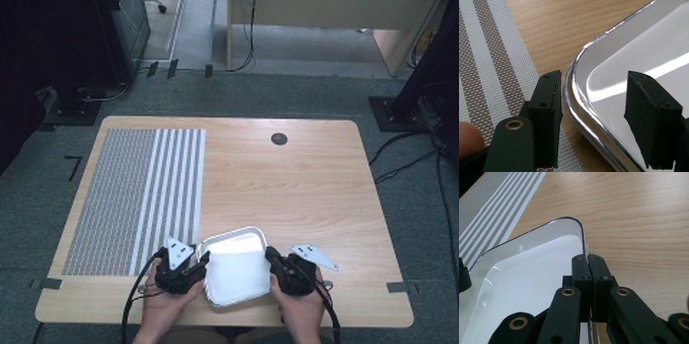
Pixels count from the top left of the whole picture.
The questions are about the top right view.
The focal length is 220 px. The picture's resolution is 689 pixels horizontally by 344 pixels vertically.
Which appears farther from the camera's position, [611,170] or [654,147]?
[611,170]

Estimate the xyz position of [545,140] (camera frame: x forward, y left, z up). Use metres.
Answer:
(0.077, 0.010, -0.019)

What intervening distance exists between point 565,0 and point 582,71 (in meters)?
0.09

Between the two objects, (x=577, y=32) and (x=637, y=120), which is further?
(x=577, y=32)

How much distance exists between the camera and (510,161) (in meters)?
0.06

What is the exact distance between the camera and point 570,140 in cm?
13.0

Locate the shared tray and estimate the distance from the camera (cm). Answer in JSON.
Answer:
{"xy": [685, 51], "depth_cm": 17.7}

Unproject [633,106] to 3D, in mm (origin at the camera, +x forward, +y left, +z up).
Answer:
(93, -25, -9)

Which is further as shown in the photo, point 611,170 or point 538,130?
point 611,170

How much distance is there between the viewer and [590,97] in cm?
14.2

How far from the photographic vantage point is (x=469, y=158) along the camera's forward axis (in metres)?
0.07

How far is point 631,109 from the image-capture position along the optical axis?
0.10m

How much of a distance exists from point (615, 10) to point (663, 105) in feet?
0.48

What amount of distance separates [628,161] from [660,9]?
0.14 metres

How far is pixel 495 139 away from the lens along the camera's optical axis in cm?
6.3

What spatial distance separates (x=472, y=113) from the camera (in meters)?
0.13

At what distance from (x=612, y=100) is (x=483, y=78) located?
0.09 meters

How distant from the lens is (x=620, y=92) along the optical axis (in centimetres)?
14.7
